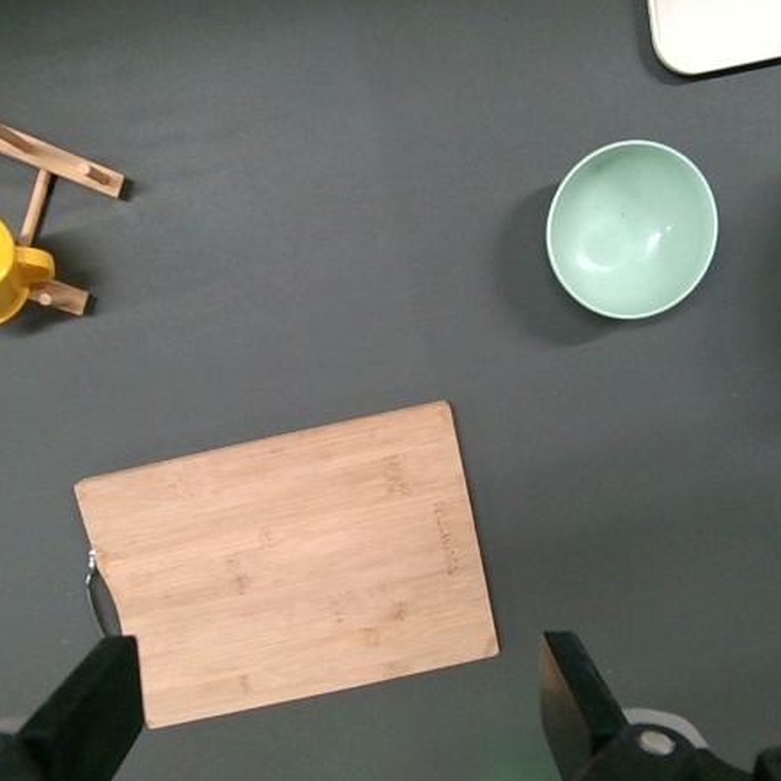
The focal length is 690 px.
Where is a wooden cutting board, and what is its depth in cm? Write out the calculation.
Position in the image: (303, 562)
Edge pixels: (115, 605), (473, 527)
Size in the image = √((473 − 115)² + (605 − 527)²) = 366 px
Physical size ≈ 32.6 cm
Distance = focal length × physical size / size in the image = 690 × 32.6 / 366 = 61.5 cm
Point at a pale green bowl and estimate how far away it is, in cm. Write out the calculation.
Position in the image: (631, 224)
Edge pixels: (632, 140), (632, 317)
Size in the image = 317 − 140 = 177 px
Physical size ≈ 13.7 cm
Distance = focal length × physical size / size in the image = 690 × 13.7 / 177 = 53.4 cm
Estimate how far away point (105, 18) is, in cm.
54.1
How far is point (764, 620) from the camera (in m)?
0.638
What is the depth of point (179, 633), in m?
0.615
